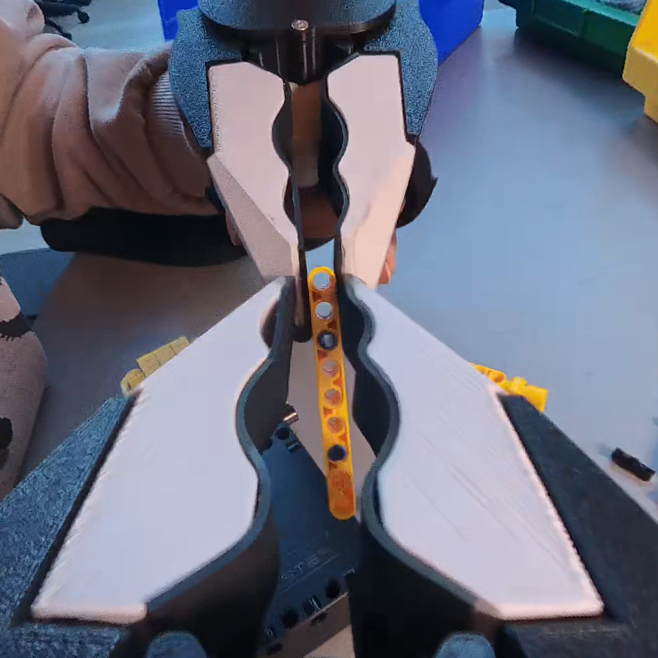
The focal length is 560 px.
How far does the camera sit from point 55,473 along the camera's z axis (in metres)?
0.08

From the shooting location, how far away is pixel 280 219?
0.536ft

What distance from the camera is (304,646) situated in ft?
0.60

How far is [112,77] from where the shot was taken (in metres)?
0.34

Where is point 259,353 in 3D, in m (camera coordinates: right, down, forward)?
(-0.013, 0.005, 0.104)

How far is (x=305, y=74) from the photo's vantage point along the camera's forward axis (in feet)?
0.69

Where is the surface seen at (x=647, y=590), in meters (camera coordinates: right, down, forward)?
(0.037, 0.031, 0.065)

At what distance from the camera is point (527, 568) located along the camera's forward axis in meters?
0.07

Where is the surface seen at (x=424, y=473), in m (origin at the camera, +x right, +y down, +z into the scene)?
(0.014, 0.021, 0.080)

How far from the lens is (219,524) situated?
0.07 m

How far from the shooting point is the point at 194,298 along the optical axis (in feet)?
1.12

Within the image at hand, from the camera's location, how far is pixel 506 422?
89 millimetres
